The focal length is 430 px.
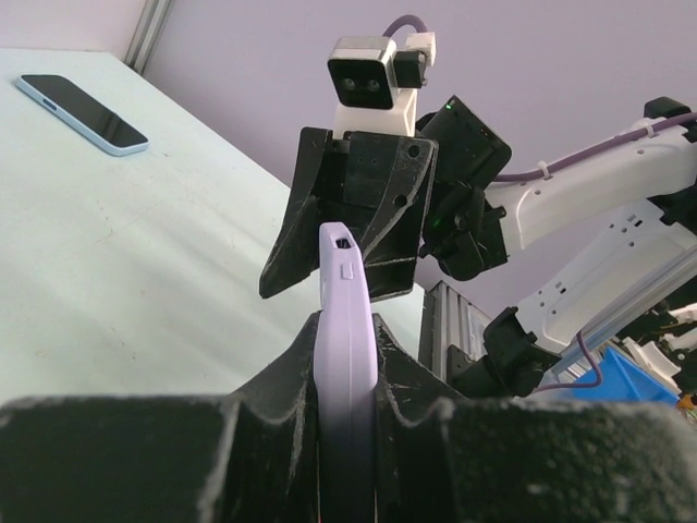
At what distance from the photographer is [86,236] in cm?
41.3

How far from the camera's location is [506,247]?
0.39 meters

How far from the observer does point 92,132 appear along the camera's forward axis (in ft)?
1.72

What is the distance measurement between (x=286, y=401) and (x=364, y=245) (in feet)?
0.57

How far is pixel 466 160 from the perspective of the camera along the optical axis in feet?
1.11

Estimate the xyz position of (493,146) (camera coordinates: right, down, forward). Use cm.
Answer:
(11.3, -9.4, 33.8)

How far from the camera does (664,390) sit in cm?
84.8

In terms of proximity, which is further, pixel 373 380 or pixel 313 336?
pixel 313 336

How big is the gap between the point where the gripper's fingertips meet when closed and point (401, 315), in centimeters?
54.4

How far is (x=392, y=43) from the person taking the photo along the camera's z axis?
26.9 cm

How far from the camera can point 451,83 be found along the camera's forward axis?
727mm

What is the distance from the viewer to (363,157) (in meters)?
0.29

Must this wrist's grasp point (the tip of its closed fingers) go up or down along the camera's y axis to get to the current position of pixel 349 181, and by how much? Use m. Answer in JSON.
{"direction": "up", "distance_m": 0.075}

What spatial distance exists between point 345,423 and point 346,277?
0.139ft

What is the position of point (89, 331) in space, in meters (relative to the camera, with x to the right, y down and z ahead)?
(-0.215, 0.055, 0.345)

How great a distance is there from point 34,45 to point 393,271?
66.0cm

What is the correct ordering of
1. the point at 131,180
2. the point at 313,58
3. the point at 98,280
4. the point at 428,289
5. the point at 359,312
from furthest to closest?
the point at 428,289 → the point at 313,58 → the point at 131,180 → the point at 98,280 → the point at 359,312

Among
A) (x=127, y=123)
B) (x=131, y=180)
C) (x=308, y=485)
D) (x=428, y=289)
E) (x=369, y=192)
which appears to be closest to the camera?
(x=308, y=485)

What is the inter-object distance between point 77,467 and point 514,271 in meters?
0.88

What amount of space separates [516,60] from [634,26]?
172mm

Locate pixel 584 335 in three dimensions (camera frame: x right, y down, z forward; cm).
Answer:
(40.9, 12.4, 74.5)

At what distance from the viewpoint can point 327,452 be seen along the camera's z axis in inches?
3.30

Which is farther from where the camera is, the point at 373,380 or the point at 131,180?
the point at 131,180

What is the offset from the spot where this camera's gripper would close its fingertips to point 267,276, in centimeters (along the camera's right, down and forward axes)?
(-4.8, -1.1, 10.3)

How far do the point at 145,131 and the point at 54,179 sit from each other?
205 millimetres

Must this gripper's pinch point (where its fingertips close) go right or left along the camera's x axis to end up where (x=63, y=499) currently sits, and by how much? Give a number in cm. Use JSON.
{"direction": "left", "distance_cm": 1.8}

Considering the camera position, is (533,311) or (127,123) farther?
(127,123)
